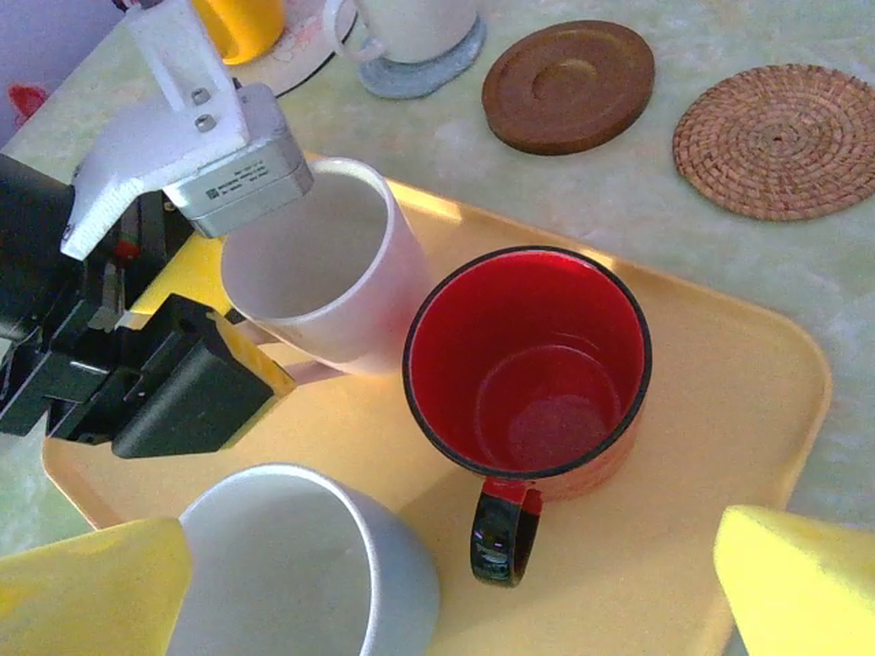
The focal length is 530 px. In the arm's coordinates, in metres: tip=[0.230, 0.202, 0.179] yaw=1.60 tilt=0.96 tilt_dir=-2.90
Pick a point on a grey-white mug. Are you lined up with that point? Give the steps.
Grey-white mug: pixel (302, 561)
Spot straight below the gripper: (561, 580)
Error right in the image ≈ -0.109 m
Error up in the image ≈ 0.011 m
Image right, in the arm's axes = (cos(yaw), sin(yaw)) = (cos(1.60), sin(1.60)) = (-0.029, 1.000)
Image up, in the arm's axes = (-sin(yaw), cos(yaw)) = (-1.000, -0.029)
Move = error right × image right + error up × image up = -0.109 × (-0.029, 1.000) + 0.011 × (-1.000, -0.029) = (-0.008, -0.109) m
New position = tip + move = (0.230, 0.202) + (-0.008, -0.109) = (0.222, 0.093) m
Distance to move = √((-0.008)² + (-0.109)²) = 0.109 m
Lined up (within 0.02 m)? 0.109 ≥ 0.02, so no
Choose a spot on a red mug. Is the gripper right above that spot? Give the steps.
Red mug: pixel (527, 361)
Spot straight below the gripper: (561, 580)
Error right in the image ≈ -0.004 m
Error up in the image ≈ 0.101 m
Image right, in the arm's axes = (cos(yaw), sin(yaw)) = (cos(1.60), sin(1.60)) = (-0.029, 1.000)
Image up, in the arm's axes = (-sin(yaw), cos(yaw)) = (-1.000, -0.029)
Move = error right × image right + error up × image up = -0.004 × (-0.029, 1.000) + 0.101 × (-1.000, -0.029) = (-0.101, -0.007) m
New position = tip + move = (0.230, 0.202) + (-0.101, -0.007) = (0.129, 0.195) m
Distance to move = √((-0.101)² + (-0.007)²) = 0.101 m
Lined up (within 0.02 m)? 0.101 ≥ 0.02, so no
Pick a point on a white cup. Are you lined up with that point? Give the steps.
White cup: pixel (326, 261)
Spot straight below the gripper: (561, 580)
Error right in the image ≈ -0.097 m
Error up in the image ≈ 0.153 m
Image right, in the arm's axes = (cos(yaw), sin(yaw)) = (cos(1.60), sin(1.60)) = (-0.029, 1.000)
Image up, in the arm's axes = (-sin(yaw), cos(yaw)) = (-1.000, -0.029)
Move = error right × image right + error up × image up = -0.097 × (-0.029, 1.000) + 0.153 × (-1.000, -0.029) = (-0.150, -0.101) m
New position = tip + move = (0.230, 0.202) + (-0.150, -0.101) = (0.080, 0.101) m
Distance to move = √((-0.150)² + (-0.101)²) = 0.181 m
Lined up (within 0.02 m)? 0.181 ≥ 0.02, so no
